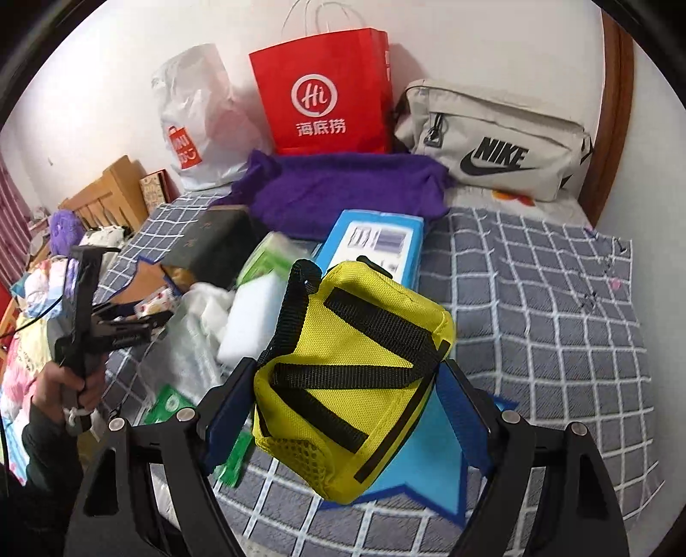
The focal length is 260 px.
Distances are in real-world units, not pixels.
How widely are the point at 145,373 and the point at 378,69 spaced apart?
54.3 cm

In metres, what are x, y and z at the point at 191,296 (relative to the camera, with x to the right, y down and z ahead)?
(-0.164, 0.005, 0.241)

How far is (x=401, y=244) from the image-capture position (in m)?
0.233

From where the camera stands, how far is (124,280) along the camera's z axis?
350 mm

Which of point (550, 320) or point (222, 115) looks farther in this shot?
point (222, 115)

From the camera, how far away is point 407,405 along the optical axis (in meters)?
0.098

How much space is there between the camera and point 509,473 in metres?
0.045

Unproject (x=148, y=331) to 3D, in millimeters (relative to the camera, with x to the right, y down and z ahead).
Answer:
(-214, 43, 221)

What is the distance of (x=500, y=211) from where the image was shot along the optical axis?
0.344 metres

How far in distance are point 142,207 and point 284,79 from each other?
821mm

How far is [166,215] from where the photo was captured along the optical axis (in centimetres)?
46.5

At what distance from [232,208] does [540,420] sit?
0.420 meters

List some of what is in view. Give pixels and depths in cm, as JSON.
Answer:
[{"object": "yellow pouch", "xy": [352, 386], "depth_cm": 10.3}, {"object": "light blue star", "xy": [429, 476], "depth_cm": 15.4}]

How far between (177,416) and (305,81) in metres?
0.487

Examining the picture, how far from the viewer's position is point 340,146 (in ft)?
1.420

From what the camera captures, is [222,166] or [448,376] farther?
[222,166]

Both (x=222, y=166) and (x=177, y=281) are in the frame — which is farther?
(x=222, y=166)

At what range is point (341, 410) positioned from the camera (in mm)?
98
